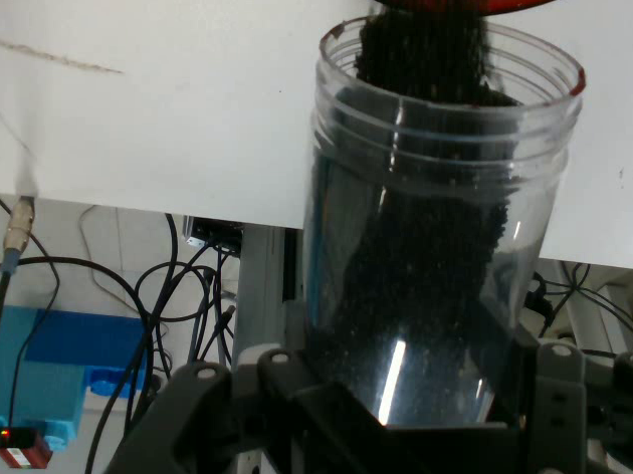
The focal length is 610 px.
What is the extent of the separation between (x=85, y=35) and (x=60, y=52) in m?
0.020

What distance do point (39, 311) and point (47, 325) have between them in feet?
0.145

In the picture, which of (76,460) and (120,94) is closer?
(120,94)

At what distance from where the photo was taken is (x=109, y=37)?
32.3 cm

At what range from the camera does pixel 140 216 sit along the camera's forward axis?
1.291m

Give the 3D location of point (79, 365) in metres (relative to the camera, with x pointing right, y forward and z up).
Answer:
(-0.613, 1.592, -0.333)

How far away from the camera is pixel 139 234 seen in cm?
133.4

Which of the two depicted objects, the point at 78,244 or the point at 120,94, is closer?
the point at 120,94

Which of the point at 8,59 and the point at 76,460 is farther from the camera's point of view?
the point at 76,460

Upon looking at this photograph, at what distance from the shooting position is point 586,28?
323mm

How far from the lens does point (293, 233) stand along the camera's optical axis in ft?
2.345

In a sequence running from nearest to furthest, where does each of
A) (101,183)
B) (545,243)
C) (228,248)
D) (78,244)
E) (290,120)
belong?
(290,120), (101,183), (545,243), (228,248), (78,244)

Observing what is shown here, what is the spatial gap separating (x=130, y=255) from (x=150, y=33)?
3.725ft

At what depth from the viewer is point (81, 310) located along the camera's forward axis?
166.0 centimetres

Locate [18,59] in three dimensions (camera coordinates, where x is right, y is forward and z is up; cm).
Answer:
(-16.1, 33.3, 9.6)

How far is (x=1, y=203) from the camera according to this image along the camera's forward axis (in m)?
1.275

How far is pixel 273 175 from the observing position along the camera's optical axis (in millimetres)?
411

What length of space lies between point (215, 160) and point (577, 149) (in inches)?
9.28

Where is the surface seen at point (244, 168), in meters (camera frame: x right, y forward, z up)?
(-0.048, 0.405, 0.046)

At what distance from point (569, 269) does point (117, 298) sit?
1.216 m

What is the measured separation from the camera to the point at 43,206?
49.68 inches

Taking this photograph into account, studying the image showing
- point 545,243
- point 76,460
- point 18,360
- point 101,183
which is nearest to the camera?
point 101,183

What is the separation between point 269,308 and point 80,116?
1.155 feet
